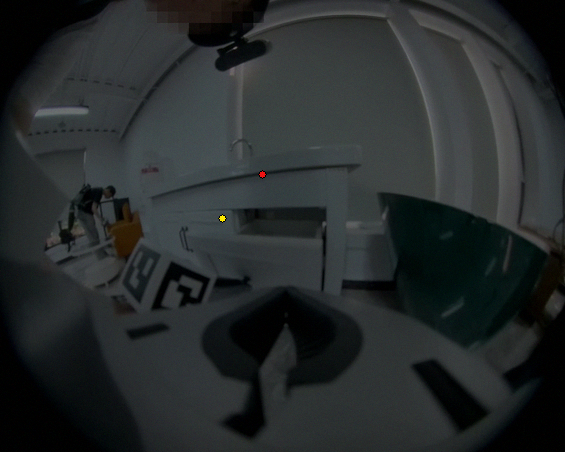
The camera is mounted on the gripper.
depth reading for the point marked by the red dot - 35 cm
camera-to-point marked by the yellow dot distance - 43 cm
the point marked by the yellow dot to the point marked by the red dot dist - 20 cm
